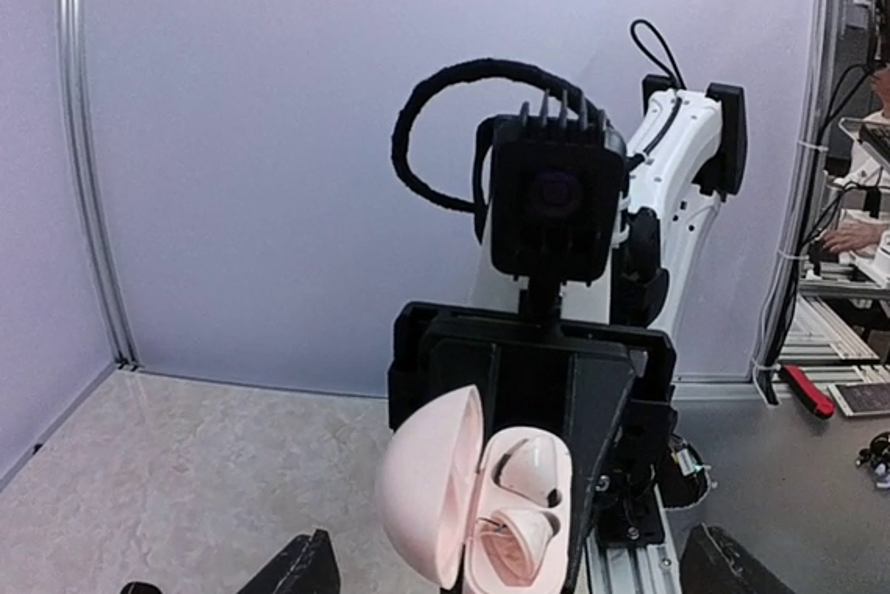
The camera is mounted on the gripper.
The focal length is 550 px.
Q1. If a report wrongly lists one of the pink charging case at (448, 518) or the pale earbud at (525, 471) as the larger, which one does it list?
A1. the pale earbud

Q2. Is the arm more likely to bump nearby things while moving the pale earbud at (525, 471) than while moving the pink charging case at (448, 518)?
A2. no

